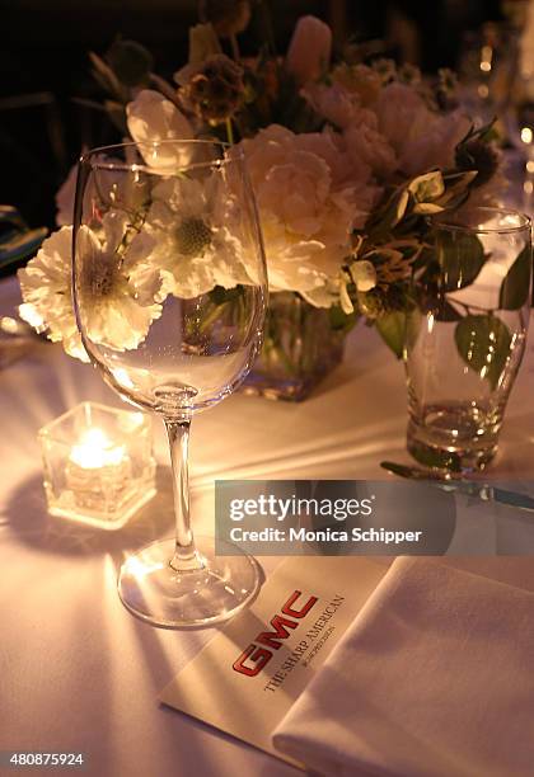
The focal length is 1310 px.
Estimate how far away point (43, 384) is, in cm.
79.6
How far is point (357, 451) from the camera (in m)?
0.712
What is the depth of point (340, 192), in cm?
66.7
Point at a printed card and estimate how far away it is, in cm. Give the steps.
Pixel: (275, 646)
Opposite edges: (201, 720), (361, 557)
Apparent size = √((361 − 201)² + (720 − 557)²) = 228 px
True size ≈ 9.7 cm
Depth = focal length × true size ÷ apparent size = 1310 × 9.7 ÷ 228 = 55.7 cm
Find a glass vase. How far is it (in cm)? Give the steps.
Pixel: (294, 349)
Opposite edges: (276, 399), (312, 305)
Apparent size = √((312 − 276)² + (399 − 305)²) = 101 px
True size ≈ 6.0 cm
Depth = focal length × true size ÷ apparent size = 1310 × 6.0 ÷ 101 = 77.8 cm
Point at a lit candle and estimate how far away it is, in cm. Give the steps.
Pixel: (98, 471)
Opposite edges: (93, 428), (103, 512)
Apparent size = √((103 − 93)² + (512 − 428)²) = 85 px
True size ≈ 4.2 cm
Depth = focal length × true size ÷ apparent size = 1310 × 4.2 ÷ 85 = 64.7 cm
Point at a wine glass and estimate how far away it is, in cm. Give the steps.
Pixel: (172, 332)
Opposite edges: (160, 145), (191, 625)
Apparent size = √((191 − 160)² + (625 − 145)²) = 481 px
True size ≈ 20.3 cm
Depth = focal length × true size ÷ apparent size = 1310 × 20.3 ÷ 481 = 55.3 cm
